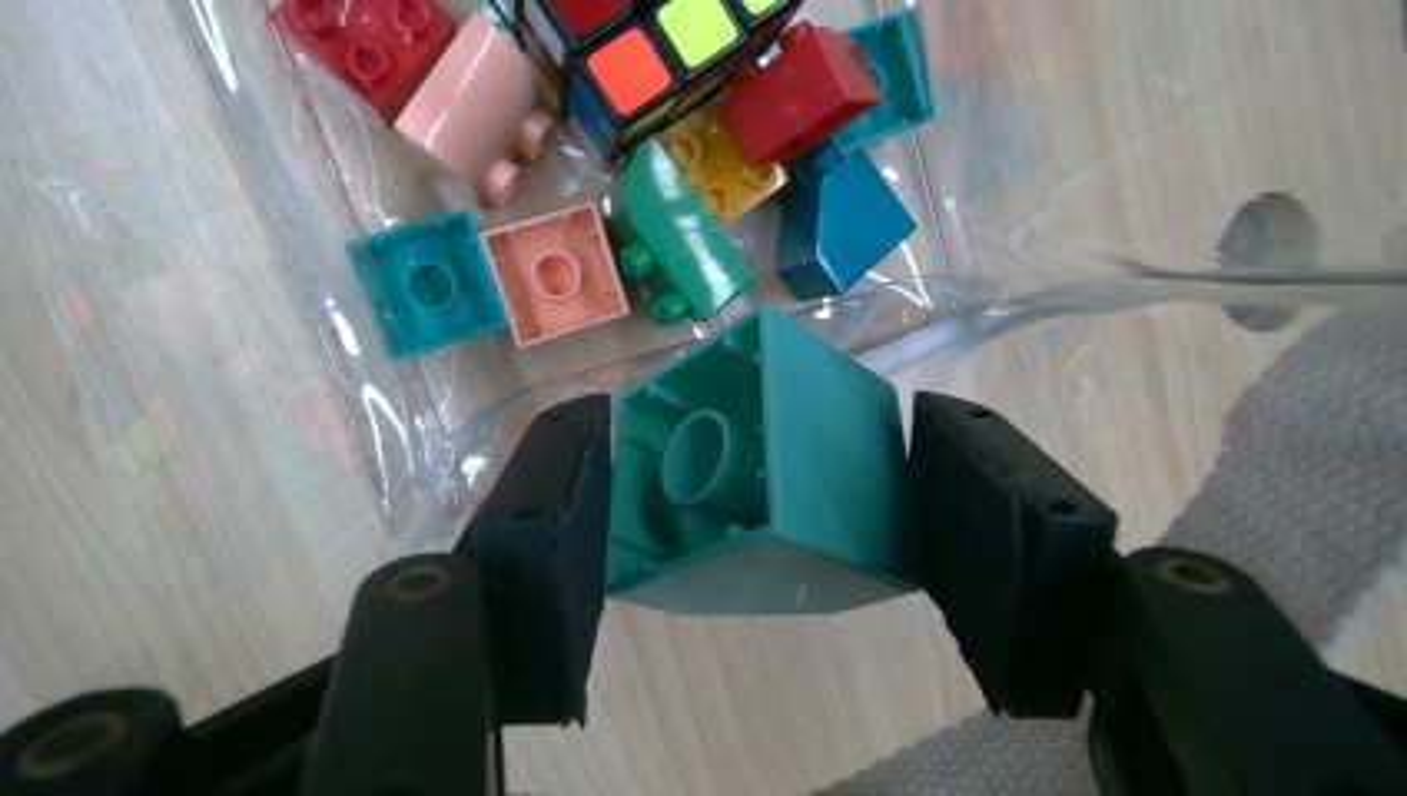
From this photo, how wide is the green hollow brick located at column 675, row 253? about 2.7 cm
What is the longest measurement of the green hollow brick located at column 675, row 253? about 4.4 cm
